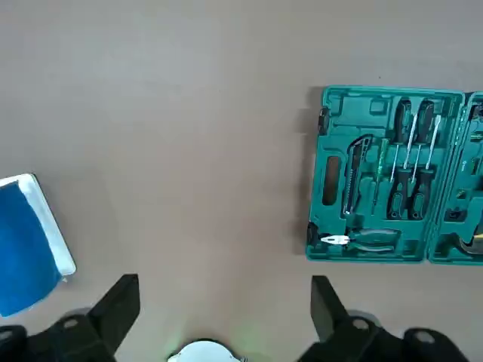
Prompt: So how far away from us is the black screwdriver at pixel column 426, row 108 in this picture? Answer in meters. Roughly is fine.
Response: 0.53

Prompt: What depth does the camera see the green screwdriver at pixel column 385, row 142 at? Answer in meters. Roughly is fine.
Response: 0.55

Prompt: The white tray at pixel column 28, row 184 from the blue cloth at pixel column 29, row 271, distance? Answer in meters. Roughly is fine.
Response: 0.18

